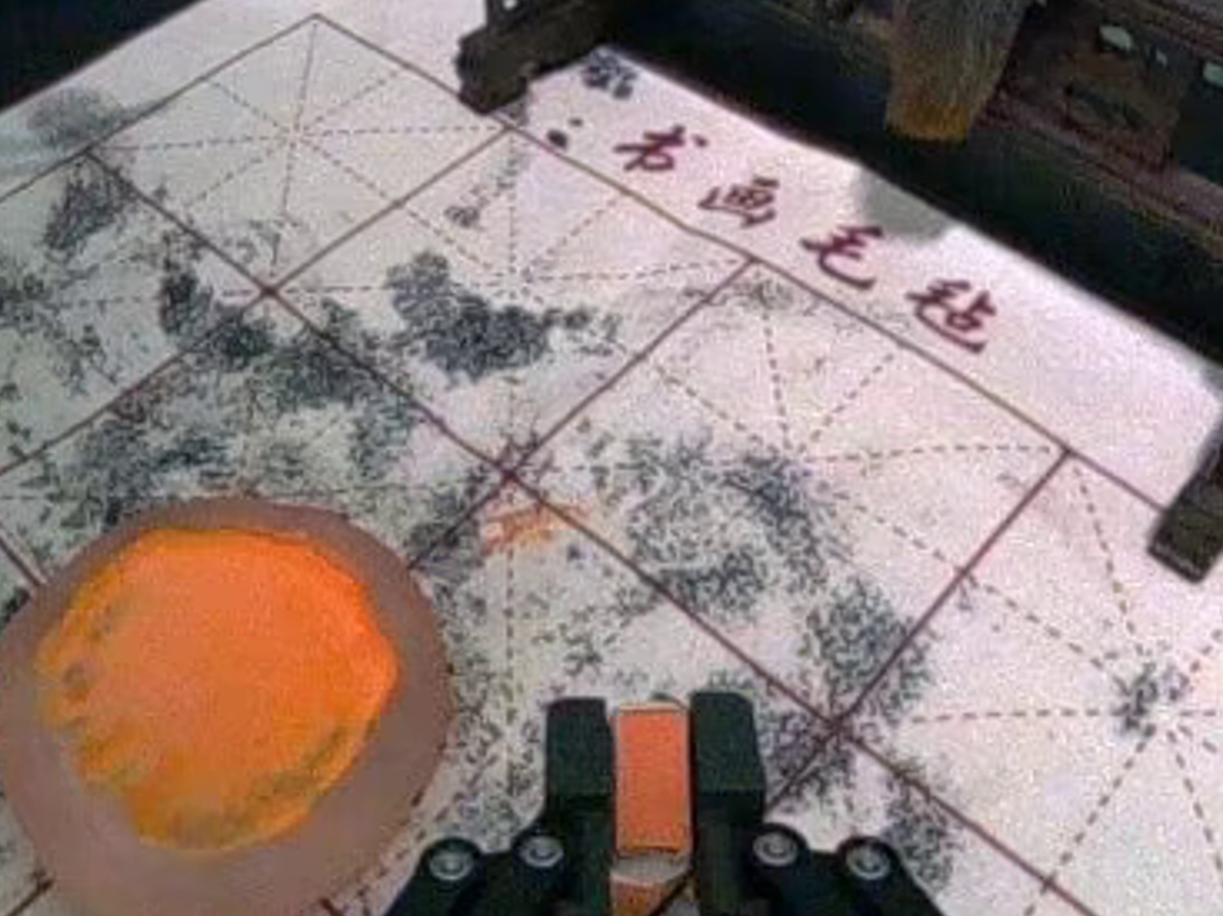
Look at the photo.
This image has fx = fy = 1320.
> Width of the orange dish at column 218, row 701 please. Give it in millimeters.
92mm
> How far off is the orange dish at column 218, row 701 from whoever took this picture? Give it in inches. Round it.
11in
